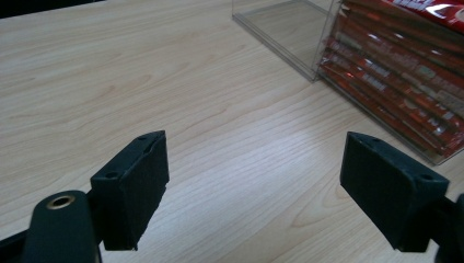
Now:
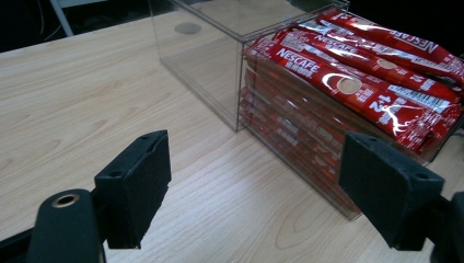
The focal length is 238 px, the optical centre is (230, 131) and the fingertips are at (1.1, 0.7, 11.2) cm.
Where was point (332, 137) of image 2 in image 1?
[434, 74]
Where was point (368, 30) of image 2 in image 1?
out of view
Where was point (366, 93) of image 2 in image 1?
out of view
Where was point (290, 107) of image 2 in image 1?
[387, 48]
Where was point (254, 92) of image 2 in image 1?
[342, 38]
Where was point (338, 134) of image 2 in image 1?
[443, 70]
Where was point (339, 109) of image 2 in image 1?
[454, 41]
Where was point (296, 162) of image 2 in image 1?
[376, 110]
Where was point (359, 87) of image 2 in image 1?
out of view
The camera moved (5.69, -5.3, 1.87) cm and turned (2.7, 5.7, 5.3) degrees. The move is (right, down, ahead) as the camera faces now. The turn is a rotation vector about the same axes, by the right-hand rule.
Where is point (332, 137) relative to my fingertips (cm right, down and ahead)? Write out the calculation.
Match in image 1: (434, 74)
Lens distortion: small
Without the rotation = (434, 74) rotated by (-2.7, -5.7, -5.3) degrees = (389, 73)
Parallax in y = 73 - 137 = -64 px
Pixels from centre = 73 - 131 = -58 px
Depth = (focal length · move down - pixels from centre · move ahead) / parallax = (238 · (-5.3) - (-58) · 1.87) / (-64) = (-1261.4 - (-108.46)) / (-64) = -1152.94 / (-64) = 18.0 cm
Right of the camera = (x - centre x) · depth / focal length = (332 - 230) · 18.0 / 238 = 7.7 cm
Down from the camera = (y - centre y) · depth / focal length = (137 - 131) · 18.0 / 238 = 0.5 cm
Offset = (right, down, depth) - fingertips = (7.7, 0.5, 18.0) - (1.1, 0.7, 11.2) = (6.6, -0.2, 6.8) cm
Between the fingers? no
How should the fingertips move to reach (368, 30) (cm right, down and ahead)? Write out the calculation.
Match in image 1: out of view, so can't triangulate
Depth ≈ 22.4 cm
Right of the camera = (x - centre x) · depth / focal length = (368 - 230) · 22.4 / 238 = 13.0 cm
Down from the camera = (y - centre y) · depth / focal length = (30 - 131) · 22.4 / 238 = -9.5 cm
Offset = (right, down, depth) - fingertips = (13.0, -9.5, 22.4) - (1.1, 0.7, 11.2) = (11.9, -10.2, 11.2) cm
Between the fingers? no
